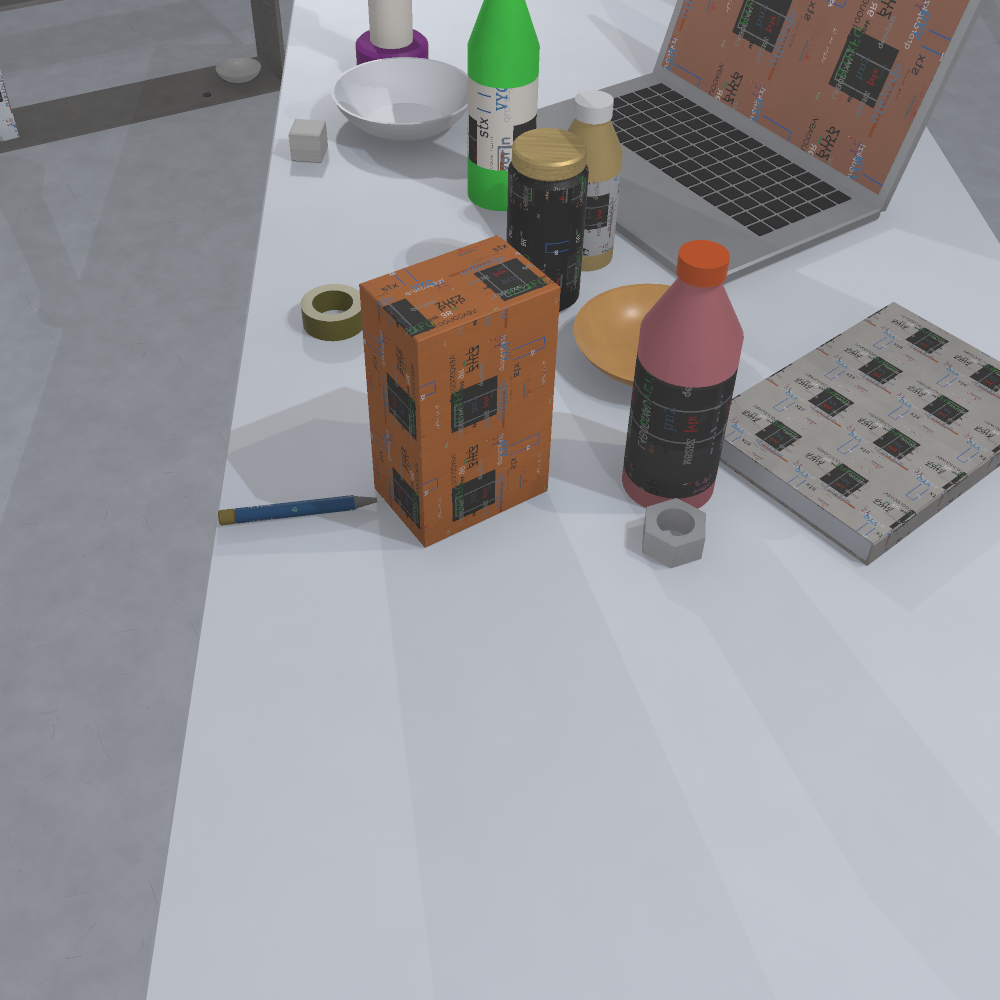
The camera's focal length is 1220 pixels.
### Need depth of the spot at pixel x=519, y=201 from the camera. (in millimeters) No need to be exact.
905 millimeters.

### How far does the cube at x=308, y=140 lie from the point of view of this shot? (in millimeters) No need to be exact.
1119 millimeters.

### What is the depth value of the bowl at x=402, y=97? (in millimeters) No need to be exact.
1215 millimeters.

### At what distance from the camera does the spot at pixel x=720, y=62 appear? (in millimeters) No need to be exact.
1186 millimeters.

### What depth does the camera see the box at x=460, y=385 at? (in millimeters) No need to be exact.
714 millimeters.

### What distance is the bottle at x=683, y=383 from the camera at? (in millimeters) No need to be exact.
738 millimeters.

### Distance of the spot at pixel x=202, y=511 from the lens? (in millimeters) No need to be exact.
1817 millimeters.

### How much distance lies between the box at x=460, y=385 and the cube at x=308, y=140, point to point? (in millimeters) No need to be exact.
507 millimeters.

